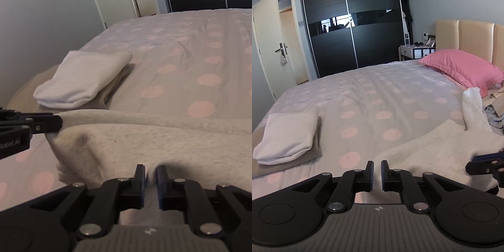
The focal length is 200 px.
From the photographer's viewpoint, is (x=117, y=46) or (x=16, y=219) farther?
(x=117, y=46)

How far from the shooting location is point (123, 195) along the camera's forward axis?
3.54 inches

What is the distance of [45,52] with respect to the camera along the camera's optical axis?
1.639 meters

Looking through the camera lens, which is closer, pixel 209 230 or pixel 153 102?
pixel 209 230

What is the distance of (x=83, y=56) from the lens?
0.782m

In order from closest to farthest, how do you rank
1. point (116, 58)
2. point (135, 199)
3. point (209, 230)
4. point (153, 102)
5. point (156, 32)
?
point (209, 230) → point (135, 199) → point (153, 102) → point (116, 58) → point (156, 32)

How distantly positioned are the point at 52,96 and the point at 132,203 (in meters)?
0.680

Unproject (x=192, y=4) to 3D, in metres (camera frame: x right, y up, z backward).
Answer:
(0.687, 1.344, -1.873)

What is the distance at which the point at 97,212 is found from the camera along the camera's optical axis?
69mm

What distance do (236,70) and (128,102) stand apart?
1.257 ft

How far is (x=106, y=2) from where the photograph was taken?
2.088 m

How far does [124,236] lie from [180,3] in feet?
7.872

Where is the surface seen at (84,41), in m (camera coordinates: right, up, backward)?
(-0.466, 0.894, -2.037)

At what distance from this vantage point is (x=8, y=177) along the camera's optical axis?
55.8 centimetres

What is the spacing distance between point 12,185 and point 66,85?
381 millimetres

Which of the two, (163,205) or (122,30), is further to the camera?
(122,30)

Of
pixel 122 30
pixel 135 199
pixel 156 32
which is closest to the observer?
pixel 135 199

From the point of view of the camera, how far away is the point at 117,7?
2.074 metres

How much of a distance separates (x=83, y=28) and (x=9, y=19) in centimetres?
89.0

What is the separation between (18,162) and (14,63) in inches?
44.51

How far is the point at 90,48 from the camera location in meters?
1.276

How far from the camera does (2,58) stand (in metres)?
1.280

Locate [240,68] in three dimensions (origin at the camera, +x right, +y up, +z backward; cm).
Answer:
(38.8, 20.0, -60.2)
